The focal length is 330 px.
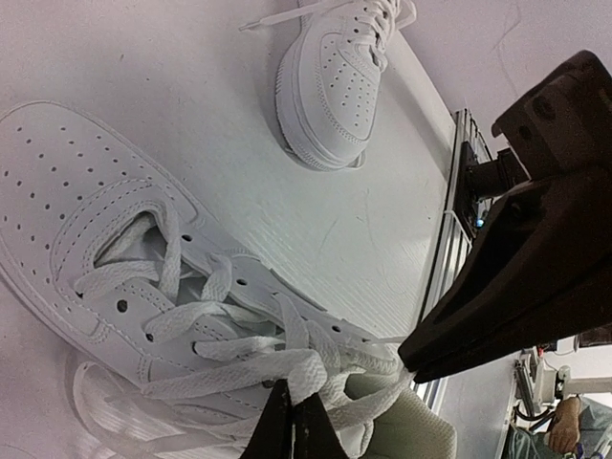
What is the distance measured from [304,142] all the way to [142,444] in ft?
0.747

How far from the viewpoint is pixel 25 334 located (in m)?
0.114

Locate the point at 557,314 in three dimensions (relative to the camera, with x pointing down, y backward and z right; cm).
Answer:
(2.5, -6.6, 7.0)

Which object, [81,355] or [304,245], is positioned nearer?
[81,355]

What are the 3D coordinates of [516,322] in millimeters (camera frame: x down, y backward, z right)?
(27, -73, 60)

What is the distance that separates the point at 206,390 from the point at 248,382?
1.6 centimetres

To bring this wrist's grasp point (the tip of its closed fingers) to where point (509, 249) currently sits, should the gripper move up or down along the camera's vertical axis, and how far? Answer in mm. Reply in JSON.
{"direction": "up", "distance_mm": 42}

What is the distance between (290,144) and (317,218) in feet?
0.208

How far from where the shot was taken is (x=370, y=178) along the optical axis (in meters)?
0.328

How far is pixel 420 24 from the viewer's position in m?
0.501

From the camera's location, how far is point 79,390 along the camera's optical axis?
12.5 centimetres

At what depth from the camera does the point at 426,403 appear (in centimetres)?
31.5

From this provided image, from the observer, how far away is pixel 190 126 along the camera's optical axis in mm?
201

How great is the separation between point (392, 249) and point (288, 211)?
143 mm

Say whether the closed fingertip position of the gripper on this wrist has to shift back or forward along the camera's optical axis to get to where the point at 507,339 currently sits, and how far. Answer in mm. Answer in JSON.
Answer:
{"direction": "back", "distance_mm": 20}

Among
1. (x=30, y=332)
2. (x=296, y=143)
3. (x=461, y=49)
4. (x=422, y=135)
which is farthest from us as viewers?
(x=461, y=49)

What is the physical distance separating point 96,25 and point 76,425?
241 mm

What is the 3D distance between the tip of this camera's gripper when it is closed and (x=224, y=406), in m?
0.028

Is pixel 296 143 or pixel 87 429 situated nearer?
pixel 87 429

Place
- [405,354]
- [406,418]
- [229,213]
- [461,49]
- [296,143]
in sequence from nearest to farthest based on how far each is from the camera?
[405,354] < [406,418] < [229,213] < [296,143] < [461,49]

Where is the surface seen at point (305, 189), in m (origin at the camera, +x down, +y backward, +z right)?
(-0.027, -0.261, 0.006)

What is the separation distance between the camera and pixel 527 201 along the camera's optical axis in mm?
100

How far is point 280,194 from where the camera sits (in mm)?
242

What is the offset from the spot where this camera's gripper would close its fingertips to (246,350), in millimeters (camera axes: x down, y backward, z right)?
(-10, -8, -17)

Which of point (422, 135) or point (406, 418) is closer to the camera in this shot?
point (406, 418)

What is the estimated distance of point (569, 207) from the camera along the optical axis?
0.064m

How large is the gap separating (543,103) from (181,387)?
147mm
